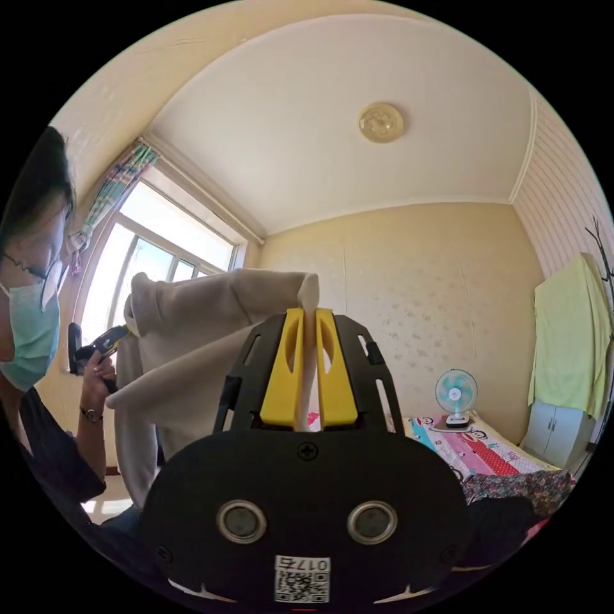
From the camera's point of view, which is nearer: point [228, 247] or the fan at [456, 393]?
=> I'd say the fan at [456, 393].
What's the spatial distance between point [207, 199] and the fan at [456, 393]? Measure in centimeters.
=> Somewhere around 349.5 centimeters.
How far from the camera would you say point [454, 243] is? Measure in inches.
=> Point [454, 243] sits about 62.1 inches away.
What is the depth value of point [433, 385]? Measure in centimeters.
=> 139.4 centimeters, roughly.
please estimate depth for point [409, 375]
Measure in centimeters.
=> Its depth is about 154.1 centimeters.
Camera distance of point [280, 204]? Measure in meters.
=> Depth: 2.323 meters.
